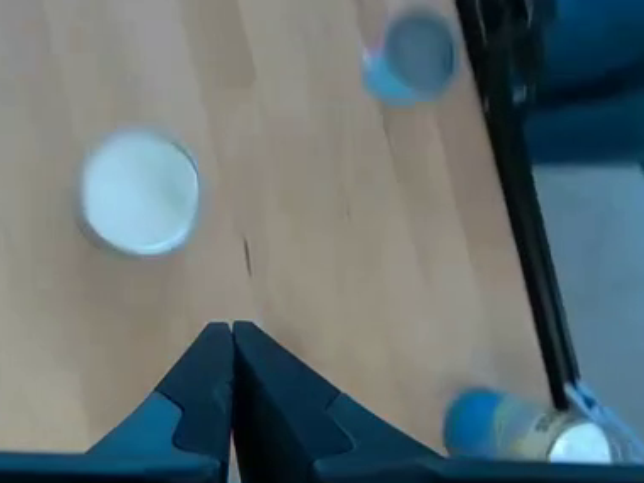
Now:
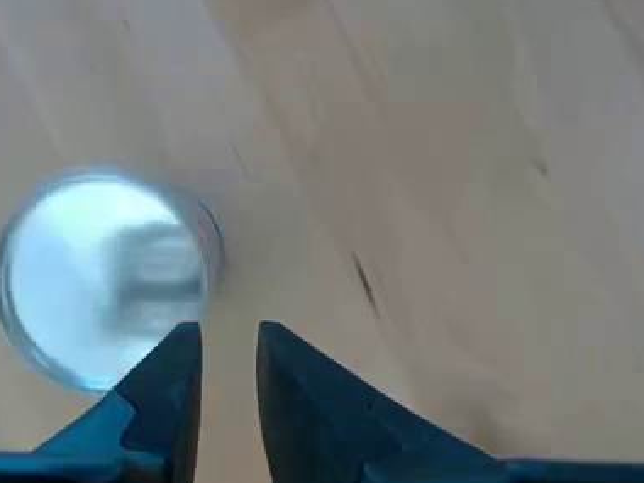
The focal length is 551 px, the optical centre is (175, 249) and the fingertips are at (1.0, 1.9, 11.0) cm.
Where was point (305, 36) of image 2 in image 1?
[244, 101]
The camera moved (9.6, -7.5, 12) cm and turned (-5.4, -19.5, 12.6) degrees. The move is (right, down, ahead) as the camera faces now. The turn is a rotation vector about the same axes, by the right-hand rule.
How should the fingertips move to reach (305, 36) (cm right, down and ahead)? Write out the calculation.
Match in image 1: (244, 101)
Lens distortion: small
With the camera's turn undone = (244, 101) rotated by (5.4, 19.5, -12.6) degrees = (409, -10)
Disparity in x = 409 - 305 = 104 px
Pixels from centre = 409 - 175 = 234 px
Depth = (focal length * move right - pixels from centre * move ahead) / disparity = (551 * 9.6 - 234 * 12) / 104 = (5289.6 - 2808) / 104 = 2481.6 / 104 = 23.9 cm
Right of the camera = (x - centre x) * depth / focal length = (305 - 175) * 23.9 / 551 = 5.6 cm
Down from the camera = (y - centre y) * depth / focal length = (36 - 249) * 23.9 / 551 = -9.2 cm
Offset = (right, down, depth) - fingertips = (5.6, -9.2, 23.9) - (1.0, 1.9, 11.0) = (4.6, -11.1, 12.9) cm
Between the fingers? no
